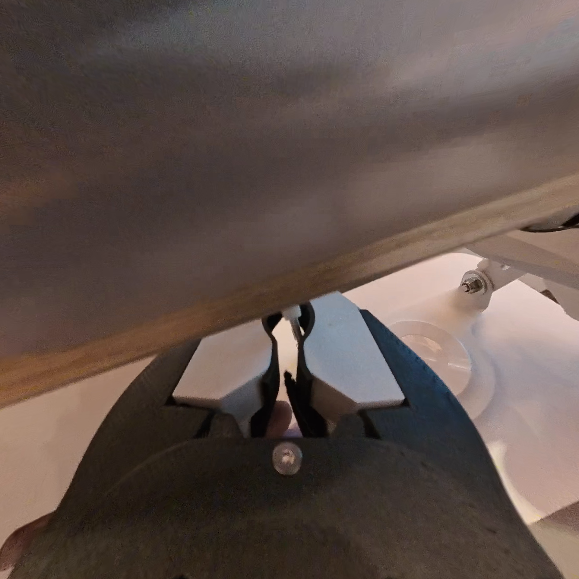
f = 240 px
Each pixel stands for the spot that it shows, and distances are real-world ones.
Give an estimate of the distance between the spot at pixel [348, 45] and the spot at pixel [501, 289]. 0.244 m
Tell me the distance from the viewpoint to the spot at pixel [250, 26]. 0.017 m
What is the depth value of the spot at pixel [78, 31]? 0.016 m
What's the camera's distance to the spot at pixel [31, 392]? 0.064 m
